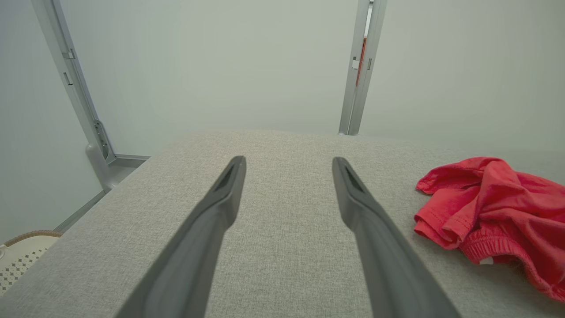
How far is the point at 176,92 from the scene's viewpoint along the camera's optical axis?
803 millimetres

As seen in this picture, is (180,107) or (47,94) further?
(180,107)

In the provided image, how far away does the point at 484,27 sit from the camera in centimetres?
59.0

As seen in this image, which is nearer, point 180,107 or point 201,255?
point 201,255

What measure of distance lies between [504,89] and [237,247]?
92.9cm

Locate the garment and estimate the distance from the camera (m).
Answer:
(495, 207), 0.191 m

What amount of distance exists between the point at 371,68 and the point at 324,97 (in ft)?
0.57

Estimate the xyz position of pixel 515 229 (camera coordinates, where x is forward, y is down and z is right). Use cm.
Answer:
(17.8, 7.0, 20.5)

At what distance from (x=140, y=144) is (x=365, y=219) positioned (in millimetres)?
1085

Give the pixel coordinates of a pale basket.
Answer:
[21,247]

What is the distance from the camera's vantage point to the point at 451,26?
60.1 cm

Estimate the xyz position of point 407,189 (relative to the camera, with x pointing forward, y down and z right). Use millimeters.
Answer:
(308, 55, 180)

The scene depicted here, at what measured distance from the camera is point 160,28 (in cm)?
69.8

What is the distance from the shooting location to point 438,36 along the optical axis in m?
0.62

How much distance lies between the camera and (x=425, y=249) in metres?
0.23

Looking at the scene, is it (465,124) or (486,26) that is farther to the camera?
(465,124)

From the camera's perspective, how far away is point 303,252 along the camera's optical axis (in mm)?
223

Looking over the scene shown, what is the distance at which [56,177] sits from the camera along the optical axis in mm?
559

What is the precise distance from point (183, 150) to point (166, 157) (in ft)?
0.11
